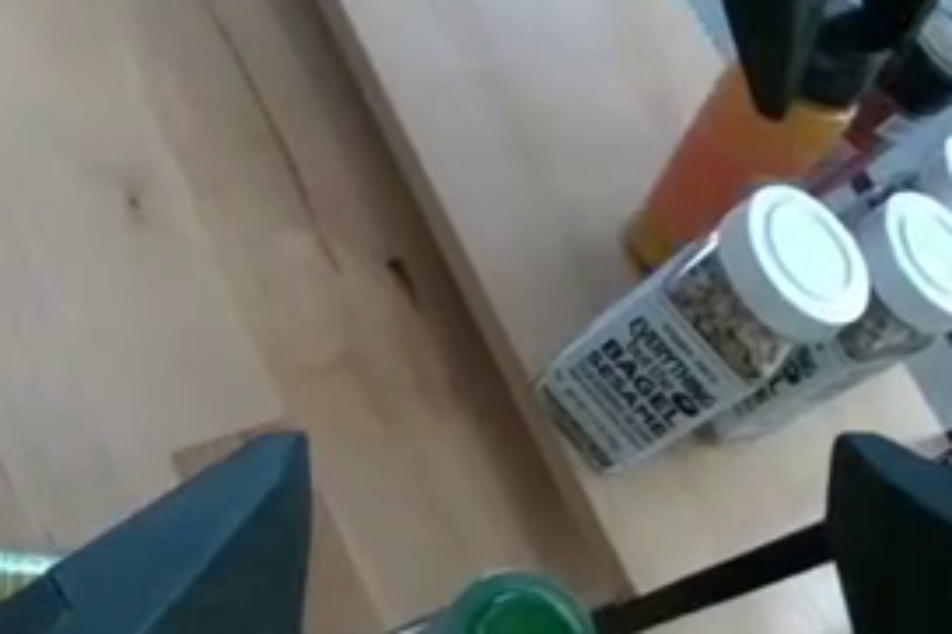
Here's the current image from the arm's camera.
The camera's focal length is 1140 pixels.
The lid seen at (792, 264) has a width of 43 mm.
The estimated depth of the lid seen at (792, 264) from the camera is 311 mm.
